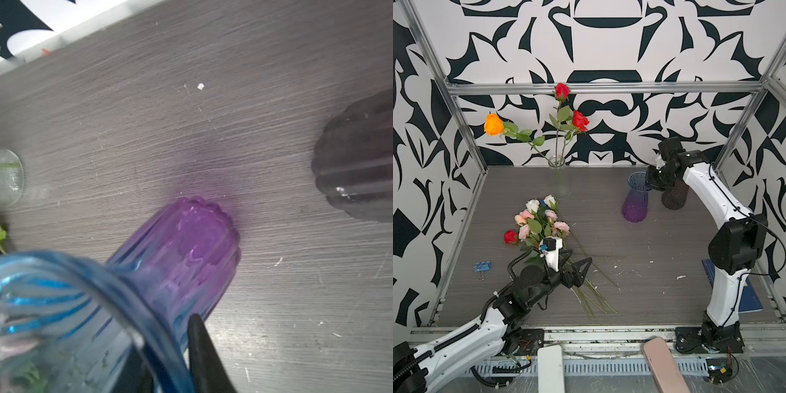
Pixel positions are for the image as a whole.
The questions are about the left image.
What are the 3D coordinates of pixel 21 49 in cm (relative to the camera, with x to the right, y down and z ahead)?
(-28.5, -22.6, 33.2)

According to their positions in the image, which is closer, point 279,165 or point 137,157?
point 279,165

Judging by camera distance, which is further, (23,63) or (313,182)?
(23,63)

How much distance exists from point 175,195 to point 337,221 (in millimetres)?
178

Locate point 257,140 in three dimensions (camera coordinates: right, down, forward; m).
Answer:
(0.066, -0.059, 0.257)

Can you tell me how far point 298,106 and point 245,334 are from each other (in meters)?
0.251

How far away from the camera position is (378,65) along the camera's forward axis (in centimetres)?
23.3

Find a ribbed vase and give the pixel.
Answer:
(180, 259)

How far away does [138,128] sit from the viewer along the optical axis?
28.6cm

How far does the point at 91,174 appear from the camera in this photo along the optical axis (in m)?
0.304

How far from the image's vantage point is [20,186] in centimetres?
33.1

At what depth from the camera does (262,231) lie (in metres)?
0.260

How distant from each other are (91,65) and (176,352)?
348 mm

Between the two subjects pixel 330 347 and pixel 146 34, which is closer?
pixel 330 347

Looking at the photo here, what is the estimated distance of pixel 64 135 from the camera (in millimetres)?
312

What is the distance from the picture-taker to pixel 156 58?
0.278m

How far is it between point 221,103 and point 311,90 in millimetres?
93

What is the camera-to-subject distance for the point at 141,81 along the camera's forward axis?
0.283 meters
